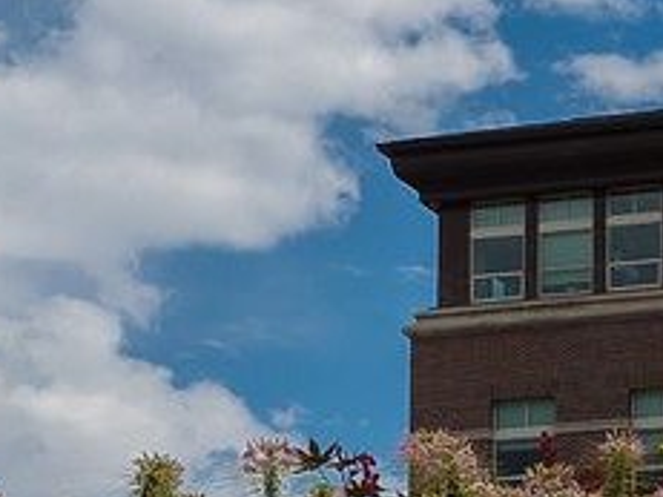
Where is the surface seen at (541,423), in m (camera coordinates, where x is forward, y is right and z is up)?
(45.43, 3.25, -2.72)

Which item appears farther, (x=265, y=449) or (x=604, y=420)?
(x=604, y=420)

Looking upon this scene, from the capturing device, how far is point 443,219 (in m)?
46.6

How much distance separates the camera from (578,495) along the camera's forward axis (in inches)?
333

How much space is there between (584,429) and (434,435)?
36535 mm

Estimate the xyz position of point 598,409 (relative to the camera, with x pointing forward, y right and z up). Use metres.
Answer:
(44.75, 4.08, -2.46)

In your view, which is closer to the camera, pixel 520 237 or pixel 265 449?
pixel 265 449

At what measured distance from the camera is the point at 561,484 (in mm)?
8486

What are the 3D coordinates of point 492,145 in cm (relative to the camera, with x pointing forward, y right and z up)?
(4574, 251, 161)

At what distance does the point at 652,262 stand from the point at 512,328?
2437mm

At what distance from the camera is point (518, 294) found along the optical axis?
151 ft

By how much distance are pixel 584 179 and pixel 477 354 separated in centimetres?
326

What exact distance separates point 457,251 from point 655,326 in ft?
12.2

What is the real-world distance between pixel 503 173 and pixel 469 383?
333 centimetres

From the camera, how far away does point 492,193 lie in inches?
1809

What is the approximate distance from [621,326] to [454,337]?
2904 millimetres

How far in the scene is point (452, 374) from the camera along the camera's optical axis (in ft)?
151

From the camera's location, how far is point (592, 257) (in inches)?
1786

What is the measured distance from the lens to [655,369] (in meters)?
44.5

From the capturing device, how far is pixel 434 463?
8.40m

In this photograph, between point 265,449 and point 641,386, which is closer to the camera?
point 265,449
